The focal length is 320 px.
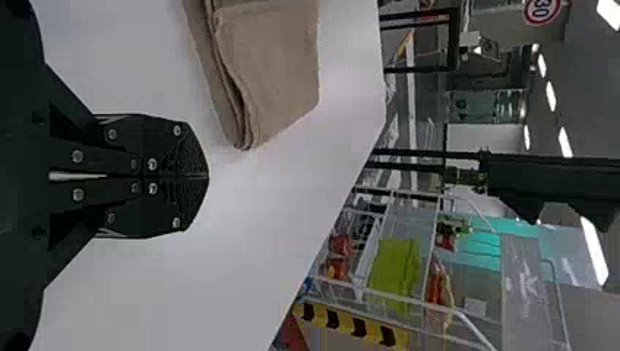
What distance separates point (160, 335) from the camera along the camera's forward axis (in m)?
0.302

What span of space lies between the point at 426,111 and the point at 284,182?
733.9 centimetres

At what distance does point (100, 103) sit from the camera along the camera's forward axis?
0.236 metres

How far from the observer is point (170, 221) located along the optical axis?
0.165m

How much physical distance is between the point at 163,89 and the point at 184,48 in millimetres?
48

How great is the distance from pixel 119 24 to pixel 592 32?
7.460m

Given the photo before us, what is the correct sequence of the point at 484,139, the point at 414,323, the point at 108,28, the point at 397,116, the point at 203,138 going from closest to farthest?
the point at 108,28 < the point at 203,138 < the point at 414,323 < the point at 397,116 < the point at 484,139

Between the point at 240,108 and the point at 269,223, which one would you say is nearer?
the point at 240,108

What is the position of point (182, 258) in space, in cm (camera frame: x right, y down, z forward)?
(-13.4, 8.4, 31.8)

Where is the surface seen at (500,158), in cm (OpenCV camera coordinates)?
(117.2, -9.8, 198.8)

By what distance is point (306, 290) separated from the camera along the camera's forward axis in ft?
5.549

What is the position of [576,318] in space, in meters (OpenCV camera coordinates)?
(1.521, 0.836, 1.828)

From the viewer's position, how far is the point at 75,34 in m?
0.218

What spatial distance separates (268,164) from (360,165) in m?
0.411

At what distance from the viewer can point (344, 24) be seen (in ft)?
2.101

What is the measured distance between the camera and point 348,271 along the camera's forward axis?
1.812 m

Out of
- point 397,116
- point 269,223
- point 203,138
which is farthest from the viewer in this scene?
point 397,116

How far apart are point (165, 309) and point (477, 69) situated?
10328 millimetres

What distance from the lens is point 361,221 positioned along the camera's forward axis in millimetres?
2634

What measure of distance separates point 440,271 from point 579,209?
1034 mm

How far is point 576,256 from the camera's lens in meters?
2.382

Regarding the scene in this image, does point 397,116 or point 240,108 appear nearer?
point 240,108

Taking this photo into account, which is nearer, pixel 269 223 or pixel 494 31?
pixel 269 223
